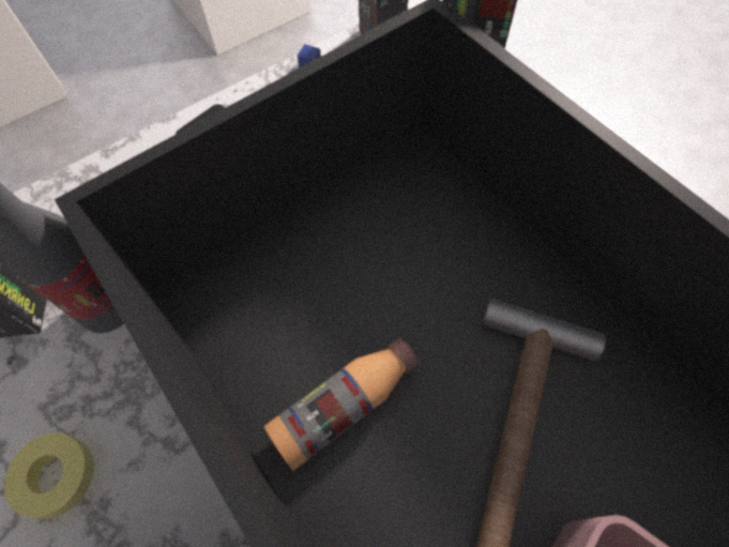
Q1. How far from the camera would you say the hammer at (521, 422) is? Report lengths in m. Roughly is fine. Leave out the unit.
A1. 0.48

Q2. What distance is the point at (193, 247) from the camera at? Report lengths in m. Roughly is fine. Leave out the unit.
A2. 0.56

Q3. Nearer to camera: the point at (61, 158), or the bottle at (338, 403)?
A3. bottle at (338, 403)

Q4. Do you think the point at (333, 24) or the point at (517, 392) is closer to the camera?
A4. point at (517, 392)

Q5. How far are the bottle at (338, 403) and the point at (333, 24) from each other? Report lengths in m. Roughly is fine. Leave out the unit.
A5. 1.77

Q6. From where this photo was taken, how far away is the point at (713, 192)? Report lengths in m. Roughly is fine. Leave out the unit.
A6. 1.55

